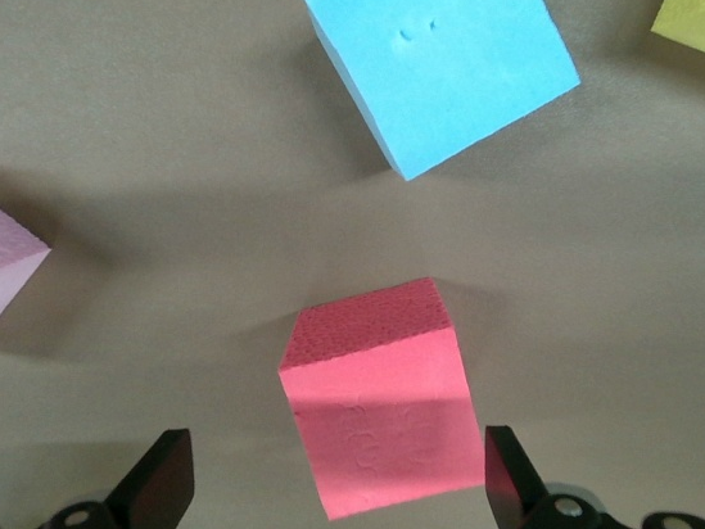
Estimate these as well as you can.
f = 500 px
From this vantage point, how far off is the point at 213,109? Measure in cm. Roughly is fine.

20 cm

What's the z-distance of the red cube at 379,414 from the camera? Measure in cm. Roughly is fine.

17 cm

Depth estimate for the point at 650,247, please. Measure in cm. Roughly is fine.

21 cm

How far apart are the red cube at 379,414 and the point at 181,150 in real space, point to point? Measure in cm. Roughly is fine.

13 cm

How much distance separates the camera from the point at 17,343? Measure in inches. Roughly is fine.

9 in

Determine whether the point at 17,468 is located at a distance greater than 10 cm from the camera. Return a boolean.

true

